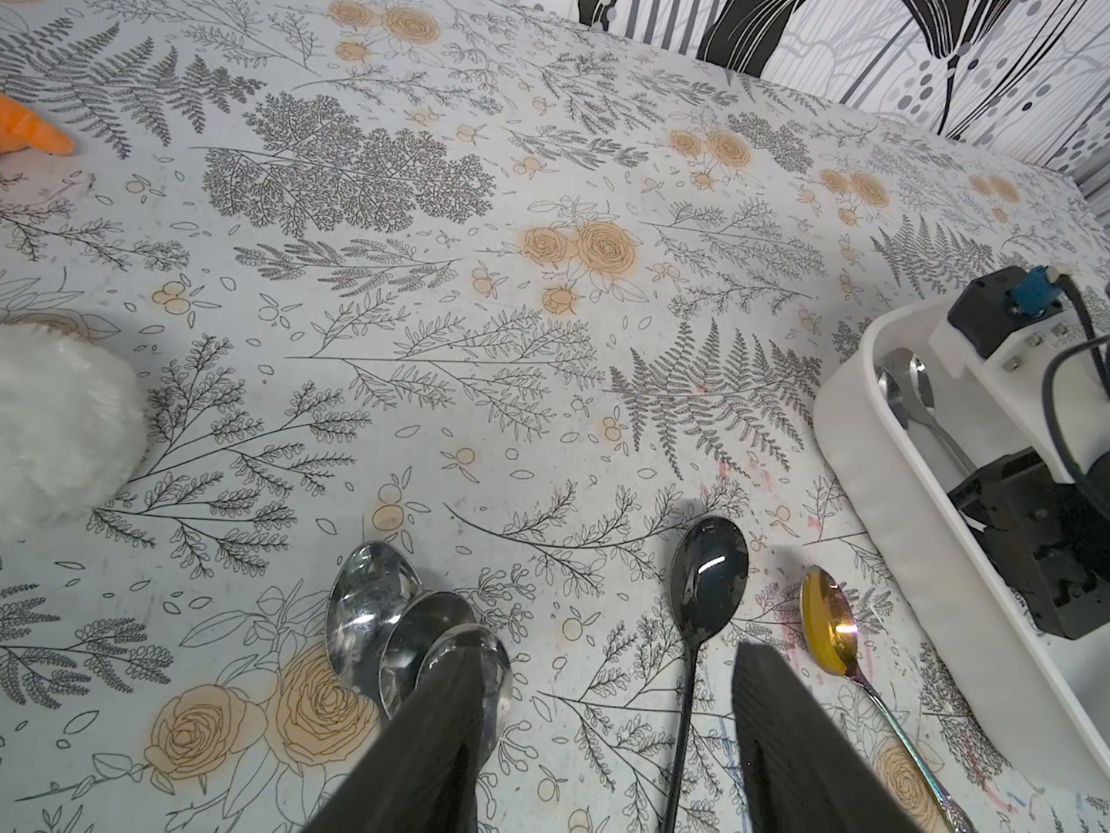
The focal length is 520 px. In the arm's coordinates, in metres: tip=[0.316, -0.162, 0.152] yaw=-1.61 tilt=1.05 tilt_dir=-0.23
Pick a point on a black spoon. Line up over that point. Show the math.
Black spoon: pixel (708, 571)
Going straight down, the gripper lands at: (491, 692)
Offset right in the image ≈ 0.091 m
Offset up in the image ≈ 0.046 m
Image right, in the arm's axes = (cos(yaw), sin(yaw)) = (cos(-1.61), sin(-1.61)) = (-0.039, -0.999)
Image up, in the arm's axes = (-sin(yaw), cos(yaw)) = (0.999, -0.039)
Move = offset right × image right + offset up × image up = 0.091 × (-0.039, -0.999) + 0.046 × (0.999, -0.039) = (0.042, -0.093) m
Target = tip + move = (0.316, -0.162) + (0.042, -0.093) = (0.358, -0.255) m
Distance to move = √(0.042² + (-0.093)²) = 0.102 m
Lined up before the move (within 0.02 m)? 0.102 ≥ 0.02, so no
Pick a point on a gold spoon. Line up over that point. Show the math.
Gold spoon: pixel (831, 628)
Going straight down, the gripper lands at: (491, 692)
Offset right in the image ≈ 0.157 m
Offset up in the image ≈ 0.025 m
Image right, in the arm's axes = (cos(yaw), sin(yaw)) = (cos(-1.61), sin(-1.61)) = (-0.039, -0.999)
Image up, in the arm's axes = (-sin(yaw), cos(yaw)) = (0.999, -0.039)
Move = offset right × image right + offset up × image up = 0.157 × (-0.039, -0.999) + 0.025 × (0.999, -0.039) = (0.019, -0.158) m
Target = tip + move = (0.316, -0.162) + (0.019, -0.158) = (0.335, -0.320) m
Distance to move = √(0.019² + (-0.158)²) = 0.159 m
Lined up before the move (within 0.02 m)? 0.159 ≥ 0.02, so no
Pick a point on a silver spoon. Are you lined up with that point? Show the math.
Silver spoon: pixel (903, 365)
Going straight down, the gripper lands at: (491, 692)
Offset right in the image ≈ 0.253 m
Offset up in the image ≈ 0.180 m
Image right, in the arm's axes = (cos(yaw), sin(yaw)) = (cos(-1.61), sin(-1.61)) = (-0.039, -0.999)
Image up, in the arm's axes = (-sin(yaw), cos(yaw)) = (0.999, -0.039)
Move = offset right × image right + offset up × image up = 0.253 × (-0.039, -0.999) + 0.180 × (0.999, -0.039) = (0.170, -0.260) m
Target = tip + move = (0.316, -0.162) + (0.170, -0.260) = (0.486, -0.422) m
Distance to move = √(0.170² + (-0.260)²) = 0.311 m
Lined up (within 0.02 m)? 0.311 ≥ 0.02, so no
